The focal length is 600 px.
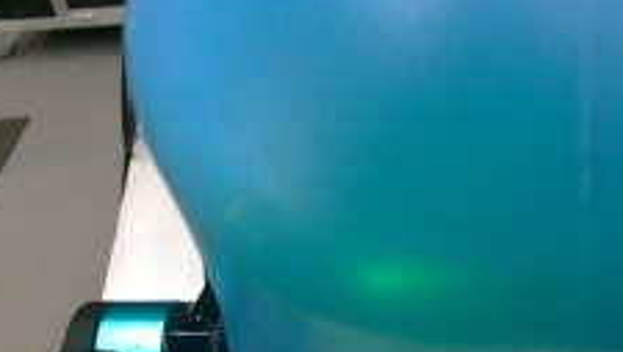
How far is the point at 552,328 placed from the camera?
4.5cm

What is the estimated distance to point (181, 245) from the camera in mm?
348

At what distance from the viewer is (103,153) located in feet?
4.902

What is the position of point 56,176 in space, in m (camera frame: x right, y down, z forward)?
(-0.586, 0.003, 1.429)

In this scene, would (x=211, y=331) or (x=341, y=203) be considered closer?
(x=341, y=203)

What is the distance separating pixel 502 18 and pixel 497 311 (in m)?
0.021

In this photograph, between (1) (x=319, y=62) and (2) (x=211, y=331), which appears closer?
(1) (x=319, y=62)

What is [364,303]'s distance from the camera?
0.046 metres

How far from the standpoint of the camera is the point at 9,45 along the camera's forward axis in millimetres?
1929

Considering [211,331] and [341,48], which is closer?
[341,48]

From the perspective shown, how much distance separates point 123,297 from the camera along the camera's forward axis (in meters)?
0.319

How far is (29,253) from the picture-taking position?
1223 mm

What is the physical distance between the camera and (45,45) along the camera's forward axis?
1.998 metres

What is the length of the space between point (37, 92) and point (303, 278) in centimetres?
188.2

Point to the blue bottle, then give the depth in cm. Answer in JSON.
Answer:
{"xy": [508, 203], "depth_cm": 4.2}

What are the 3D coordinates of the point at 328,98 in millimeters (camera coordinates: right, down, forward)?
(1, -5, 44)

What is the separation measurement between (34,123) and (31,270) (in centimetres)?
56.5
